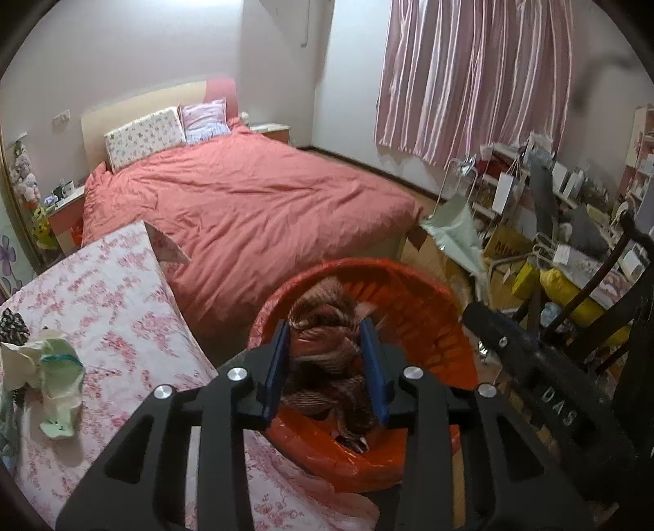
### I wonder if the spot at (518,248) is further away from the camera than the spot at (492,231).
no

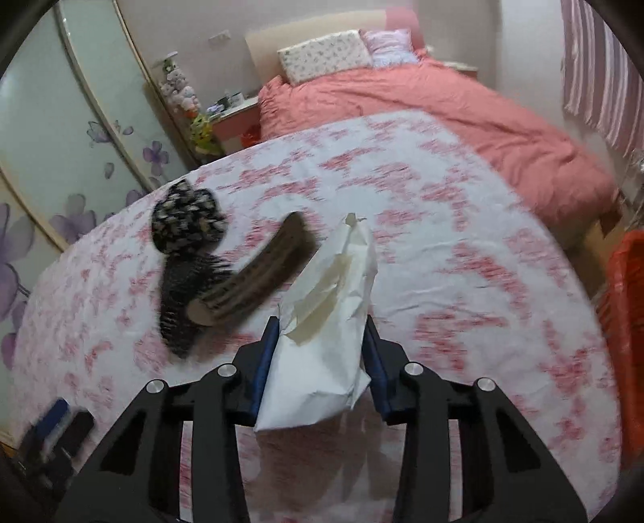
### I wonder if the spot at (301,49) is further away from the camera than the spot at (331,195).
yes

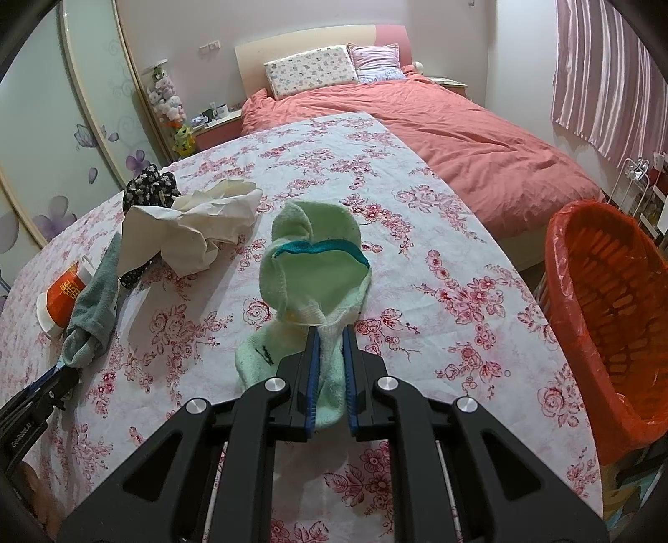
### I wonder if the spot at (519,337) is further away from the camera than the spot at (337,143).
no

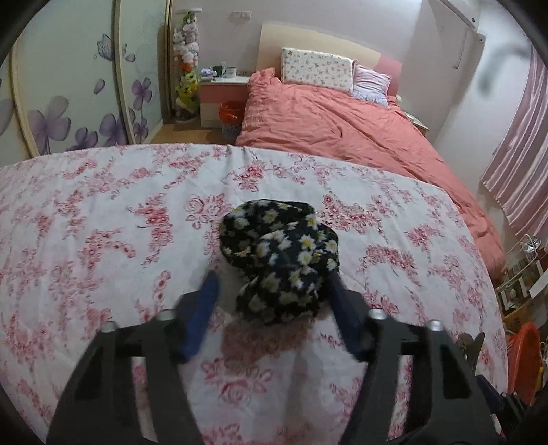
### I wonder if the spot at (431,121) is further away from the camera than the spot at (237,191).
yes

